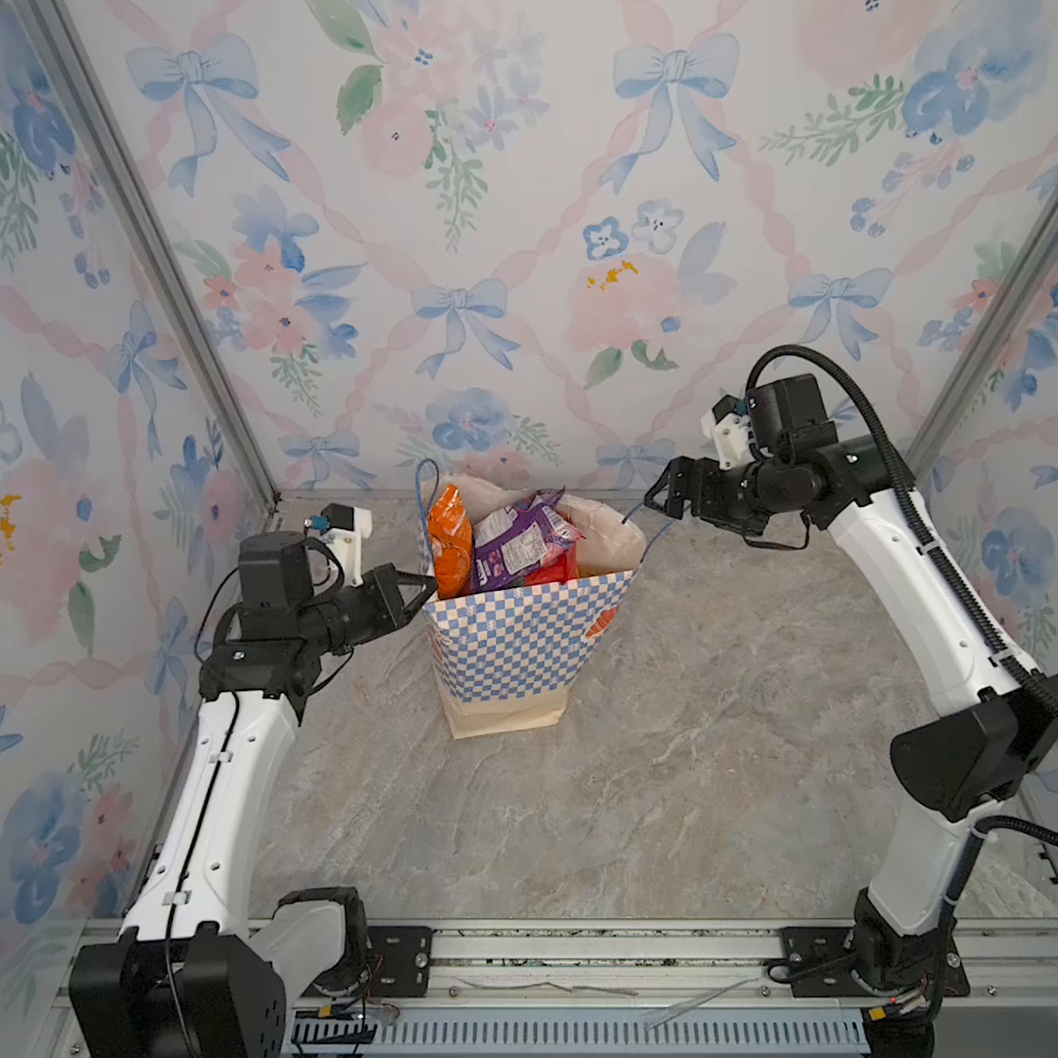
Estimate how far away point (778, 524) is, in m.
1.198
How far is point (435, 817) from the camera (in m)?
0.863
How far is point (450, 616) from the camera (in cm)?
75.0
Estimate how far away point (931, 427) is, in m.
1.126
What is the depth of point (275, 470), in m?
1.217
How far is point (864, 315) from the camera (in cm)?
99.5
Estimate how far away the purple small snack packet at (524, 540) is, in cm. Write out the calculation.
True size ≈ 14.0 cm
Edge pixels: (475, 562), (573, 518)
Apparent size = √((573 − 475)² + (562 − 518)²) = 107 px
Focal length ≈ 660 px
Depth = focal length × true size ÷ apparent size = 660 × 14.0 ÷ 107 = 86.4 cm
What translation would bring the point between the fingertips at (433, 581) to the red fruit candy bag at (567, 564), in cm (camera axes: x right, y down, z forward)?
15.6, -1.9, 3.8
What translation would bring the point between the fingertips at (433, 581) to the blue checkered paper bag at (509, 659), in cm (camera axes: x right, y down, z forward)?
8.5, 9.7, 5.0
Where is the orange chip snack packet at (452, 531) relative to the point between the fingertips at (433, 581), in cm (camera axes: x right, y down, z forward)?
1.1, -6.2, 7.8
